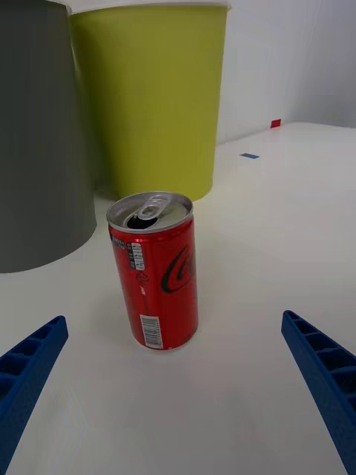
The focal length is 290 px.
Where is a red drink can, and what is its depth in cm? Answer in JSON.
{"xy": [156, 270], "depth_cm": 16.9}
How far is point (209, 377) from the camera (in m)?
0.186
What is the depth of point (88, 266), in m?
0.308
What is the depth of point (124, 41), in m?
0.295
